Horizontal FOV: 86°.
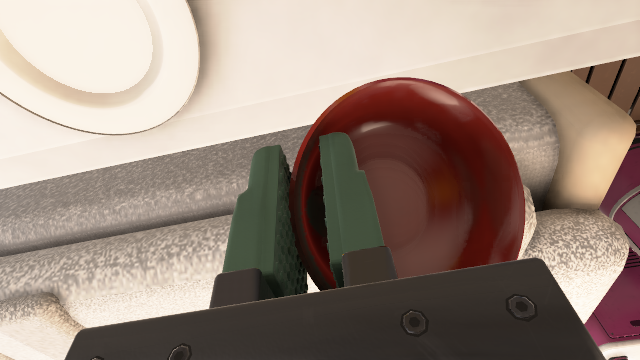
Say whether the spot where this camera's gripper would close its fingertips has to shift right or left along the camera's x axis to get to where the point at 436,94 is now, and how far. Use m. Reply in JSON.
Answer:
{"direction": "right", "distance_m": 0.048}

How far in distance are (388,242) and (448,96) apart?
0.209 feet

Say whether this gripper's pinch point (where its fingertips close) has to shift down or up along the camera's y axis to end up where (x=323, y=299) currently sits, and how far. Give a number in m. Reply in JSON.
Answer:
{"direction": "down", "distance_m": 0.024}

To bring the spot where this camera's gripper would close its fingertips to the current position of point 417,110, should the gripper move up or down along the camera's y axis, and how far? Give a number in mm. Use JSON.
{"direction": "up", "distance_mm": 28}

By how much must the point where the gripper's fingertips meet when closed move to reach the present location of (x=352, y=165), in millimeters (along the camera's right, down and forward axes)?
(13, -4, -28)

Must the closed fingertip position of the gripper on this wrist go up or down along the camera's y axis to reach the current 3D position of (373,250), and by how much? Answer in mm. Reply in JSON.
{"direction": "down", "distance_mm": 17}

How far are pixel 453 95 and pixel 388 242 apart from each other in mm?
65

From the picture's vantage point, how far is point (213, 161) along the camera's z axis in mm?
714

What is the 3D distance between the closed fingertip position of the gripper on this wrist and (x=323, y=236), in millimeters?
24

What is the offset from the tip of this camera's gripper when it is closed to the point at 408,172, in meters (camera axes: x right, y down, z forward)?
(0.043, -0.003, 0.021)

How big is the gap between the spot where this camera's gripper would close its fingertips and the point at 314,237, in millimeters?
23

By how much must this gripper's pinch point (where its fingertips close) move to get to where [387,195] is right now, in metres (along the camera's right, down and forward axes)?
(0.033, 0.007, 0.017)

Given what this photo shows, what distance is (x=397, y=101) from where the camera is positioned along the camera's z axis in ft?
0.443

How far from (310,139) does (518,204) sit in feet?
0.278

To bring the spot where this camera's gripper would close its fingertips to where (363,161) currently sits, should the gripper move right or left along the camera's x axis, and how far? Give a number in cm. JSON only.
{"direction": "right", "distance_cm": 2.2}

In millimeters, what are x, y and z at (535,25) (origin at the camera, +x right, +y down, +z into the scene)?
(144, -103, 229)

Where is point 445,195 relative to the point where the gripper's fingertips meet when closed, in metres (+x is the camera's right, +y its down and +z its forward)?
(0.059, 0.008, 0.021)

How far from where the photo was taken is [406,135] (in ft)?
0.489

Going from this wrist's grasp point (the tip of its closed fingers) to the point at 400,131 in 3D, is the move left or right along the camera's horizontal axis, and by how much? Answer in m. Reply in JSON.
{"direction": "right", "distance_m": 0.038}

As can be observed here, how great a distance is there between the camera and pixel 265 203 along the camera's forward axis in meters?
0.098
